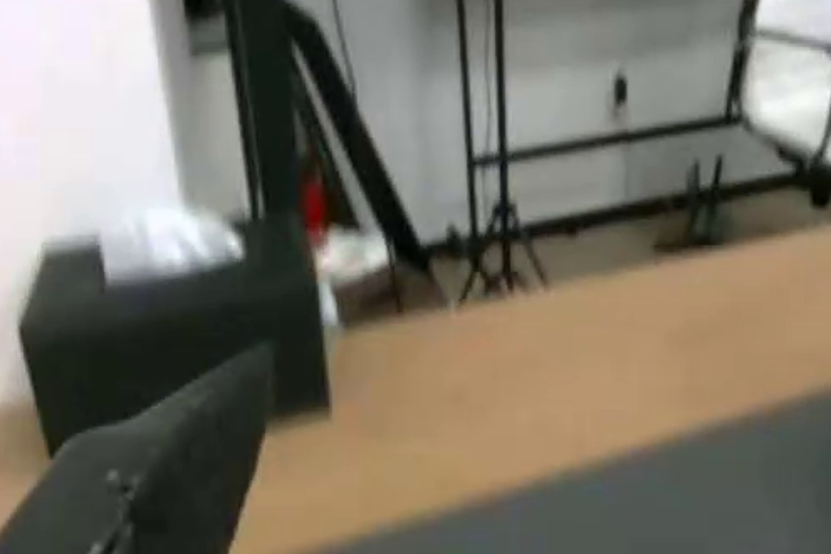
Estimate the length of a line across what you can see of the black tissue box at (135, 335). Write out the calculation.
Real size ≈ 19.9 cm
Edge pixels: (24, 353), (319, 308)
Apparent size = √((319 − 24)² + (353 − 308)²) = 298 px
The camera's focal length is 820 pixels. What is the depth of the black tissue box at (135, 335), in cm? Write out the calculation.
Distance from the camera = focal length × real size ÷ apparent size = 820 × 19.9 ÷ 298 = 54.8 cm
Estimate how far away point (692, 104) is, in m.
3.478
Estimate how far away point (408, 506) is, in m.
0.543
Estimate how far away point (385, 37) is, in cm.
293.0
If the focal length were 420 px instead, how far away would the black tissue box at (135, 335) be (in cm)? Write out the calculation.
Distance from the camera = focal length × real size ÷ apparent size = 420 × 19.9 ÷ 298 = 28.0 cm
